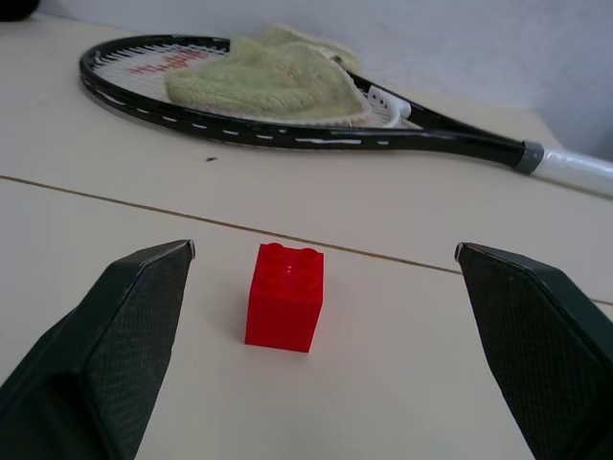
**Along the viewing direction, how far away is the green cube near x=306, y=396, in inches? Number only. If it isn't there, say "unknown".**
unknown

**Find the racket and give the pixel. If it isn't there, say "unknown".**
x=286, y=133

